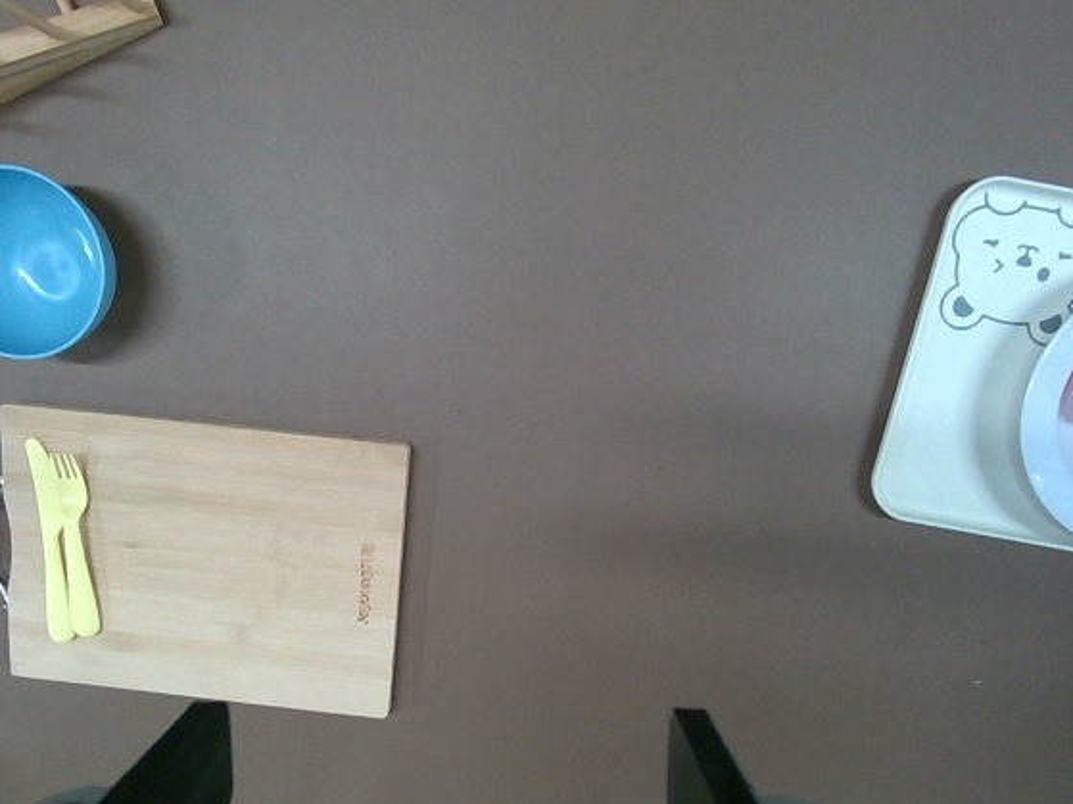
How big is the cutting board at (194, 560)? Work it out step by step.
Real size ≈ 32.5 cm
Edges: (10, 542), (398, 581)
Apparent size = √((398 - 10)² + (581 - 542)²) = 390 px
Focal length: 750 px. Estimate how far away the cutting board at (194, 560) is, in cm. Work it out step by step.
Depth = focal length · real size / apparent size = 750 · 32.5 / 390 = 62.5 cm
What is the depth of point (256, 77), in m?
0.55
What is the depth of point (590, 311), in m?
0.58
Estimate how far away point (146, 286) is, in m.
0.58
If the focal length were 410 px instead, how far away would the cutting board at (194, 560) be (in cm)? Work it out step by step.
Depth = focal length · real size / apparent size = 410 · 32.5 / 390 = 34.2 cm
